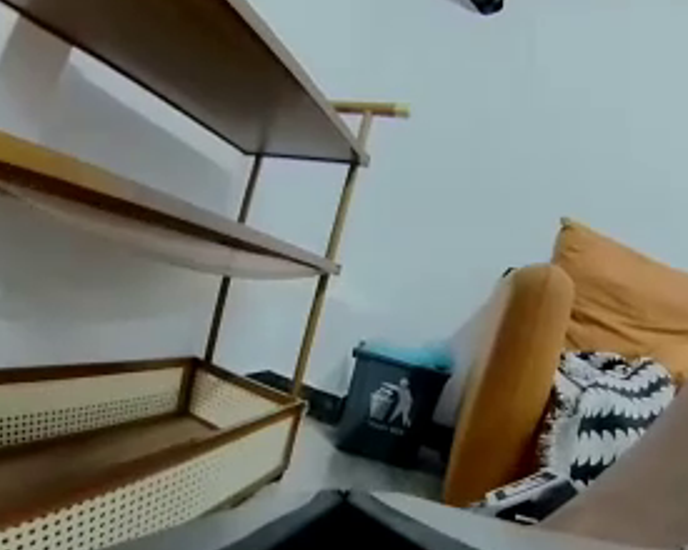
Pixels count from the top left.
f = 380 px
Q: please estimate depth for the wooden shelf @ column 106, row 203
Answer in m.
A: 0.260 m
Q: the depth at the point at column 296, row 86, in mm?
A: 459 mm
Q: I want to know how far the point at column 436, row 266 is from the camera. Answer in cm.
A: 116.5 cm
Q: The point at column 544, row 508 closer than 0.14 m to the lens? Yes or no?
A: No
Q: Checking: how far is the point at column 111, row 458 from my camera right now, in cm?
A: 51.7 cm
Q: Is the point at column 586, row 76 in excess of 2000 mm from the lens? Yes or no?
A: No
